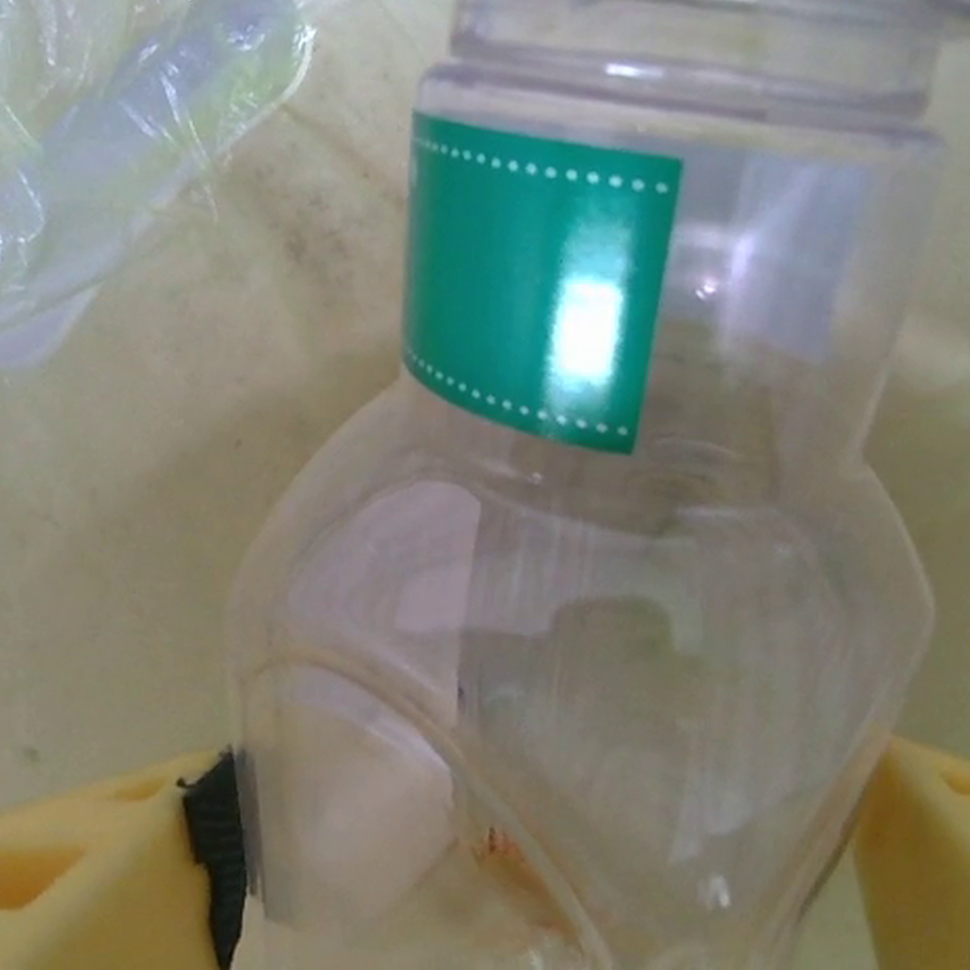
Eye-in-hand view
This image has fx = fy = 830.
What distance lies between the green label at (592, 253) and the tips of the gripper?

6.0 centimeters.

